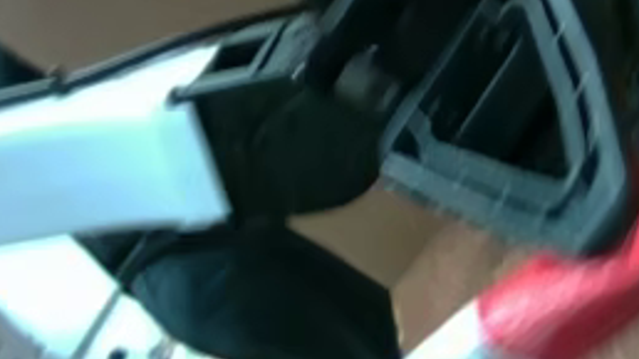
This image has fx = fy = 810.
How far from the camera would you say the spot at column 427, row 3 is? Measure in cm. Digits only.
18.0

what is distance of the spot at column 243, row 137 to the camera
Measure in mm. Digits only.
275

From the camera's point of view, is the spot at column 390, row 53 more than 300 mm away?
no

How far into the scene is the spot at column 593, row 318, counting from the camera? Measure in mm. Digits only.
118

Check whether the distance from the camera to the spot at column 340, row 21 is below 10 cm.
no

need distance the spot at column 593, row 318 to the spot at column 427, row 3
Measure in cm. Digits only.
8.8

